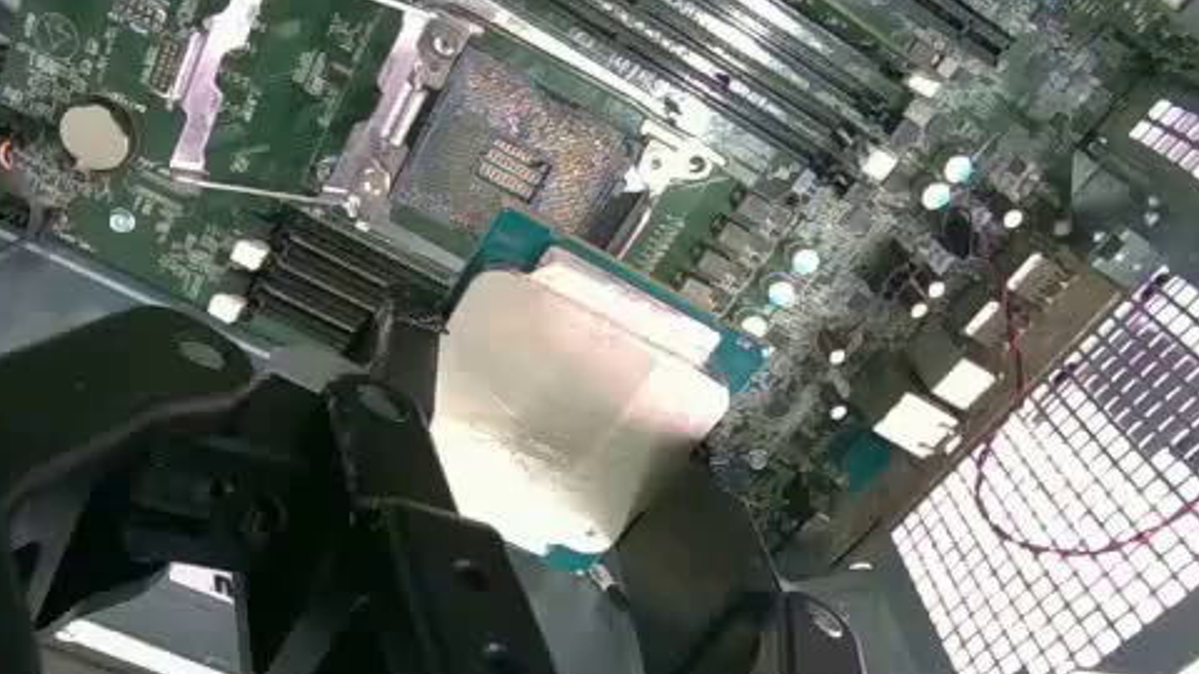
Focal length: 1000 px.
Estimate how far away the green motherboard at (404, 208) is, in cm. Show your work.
Real span ≈ 32.7 cm
Endpoints: (3, 208), (1072, 208)
Span in pixels = 1072 - 3 = 1069 px
Depth = focal length × real span / span in pixels = 1000 × 32.7 / 1069 = 30.6 cm
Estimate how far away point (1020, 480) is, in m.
0.287
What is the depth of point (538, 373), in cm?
14.1
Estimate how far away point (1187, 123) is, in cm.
25.8
